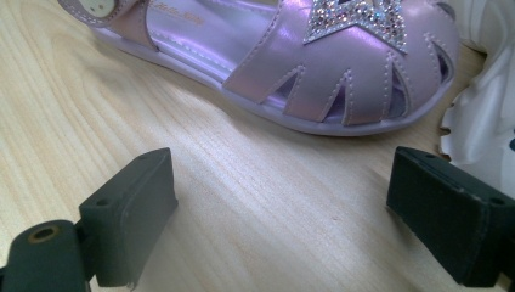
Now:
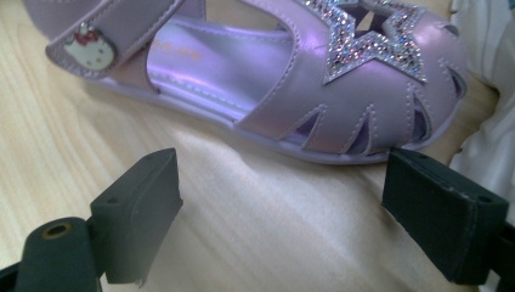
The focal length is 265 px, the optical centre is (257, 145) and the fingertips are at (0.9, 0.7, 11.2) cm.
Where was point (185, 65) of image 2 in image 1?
[187, 29]
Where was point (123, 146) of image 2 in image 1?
[127, 107]
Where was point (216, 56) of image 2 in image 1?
[217, 22]
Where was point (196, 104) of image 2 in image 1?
[190, 63]
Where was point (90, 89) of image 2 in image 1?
[100, 46]
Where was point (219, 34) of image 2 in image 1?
[224, 5]
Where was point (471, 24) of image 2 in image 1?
out of view
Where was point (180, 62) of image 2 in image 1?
[182, 26]
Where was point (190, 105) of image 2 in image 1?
[184, 64]
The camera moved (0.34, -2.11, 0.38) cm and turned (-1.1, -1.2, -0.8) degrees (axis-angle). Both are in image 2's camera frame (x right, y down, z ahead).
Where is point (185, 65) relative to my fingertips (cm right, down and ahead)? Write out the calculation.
Same point in image 1: (187, 29)
Lens distortion: small
Corrected for the turn = (187, 29) rotated by (1.1, 1.2, 0.8) degrees = (194, 23)
Parallax in y = 23 − 65 = -42 px
Pixels from centre = 23 − 145 = -122 px
Depth = (focal length × move down − pixels from centre × move ahead) / parallax = (265 × (-2.11) − (-122) × 0.38) / (-42) = (-559.15 − (-46.36)) / (-42) = -512.79 / (-42) = 12.2 cm
Right of the camera = (x − centre x) × depth / focal length = (185 − 257) × 12.2 / 265 = -3.3 cm
Down from the camera = (y − centre y) × depth / focal length = (65 − 145) × 12.2 / 265 = -3.7 cm
From the fingertips = (right, down, depth) − fingertips = (-3.3, -3.7, 12.2) − (0.9, 0.7, 11.2) = (-4.2, -4.4, 1.0) cm
Between the fingers? no
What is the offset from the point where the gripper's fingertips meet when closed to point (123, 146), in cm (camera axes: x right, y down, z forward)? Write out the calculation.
Same point in image 1: (127, 107)
Lens distortion: small
Corrected for the turn = (127, 107) rotated by (1.1, 1.2, 0.8) degrees = (134, 100)
Parallax in y = 100 − 146 = -46 px
Pixels from centre = 100 − 145 = -45 px
Depth = (focal length × move down − pixels from centre × move ahead) / parallax = (265 × (-2.11) − (-45) × 0.38) / (-46) = (-559.15 − (-17.1)) / (-46) = -542.05 / (-46) = 11.8 cm
Right of the camera = (x − centre x) × depth / focal length = (123 − 257) × 11.8 / 265 = -6.0 cm
Down from the camera = (y − centre y) × depth / focal length = (146 − 145) × 11.8 / 265 = 0.0 cm
From the fingertips = (right, down, depth) − fingertips = (-6.0, 0.0, 11.8) − (0.9, 0.7, 11.2) = (-6.9, -0.7, 0.6) cm
Between the fingers? no
